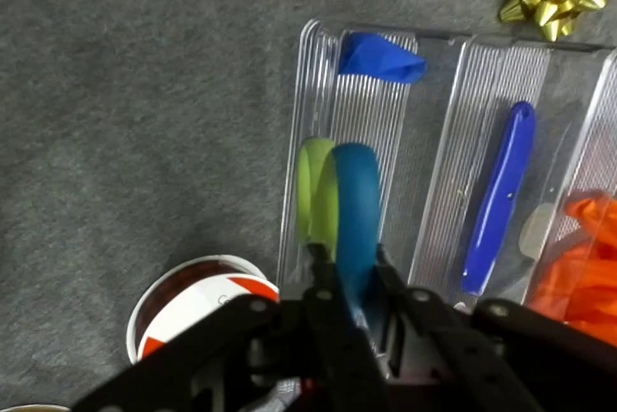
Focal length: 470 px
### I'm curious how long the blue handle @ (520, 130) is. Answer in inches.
5.3 inches

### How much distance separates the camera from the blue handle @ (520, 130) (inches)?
11.7 inches

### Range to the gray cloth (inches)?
8.6 inches

